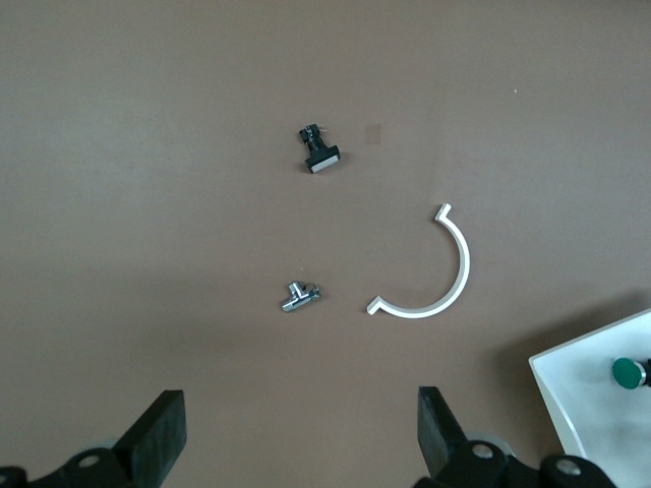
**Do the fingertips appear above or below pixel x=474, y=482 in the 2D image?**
Above

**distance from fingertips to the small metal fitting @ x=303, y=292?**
About 41.6 cm

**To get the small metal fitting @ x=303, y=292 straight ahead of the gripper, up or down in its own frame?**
Down

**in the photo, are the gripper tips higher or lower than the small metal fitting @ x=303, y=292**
Lower

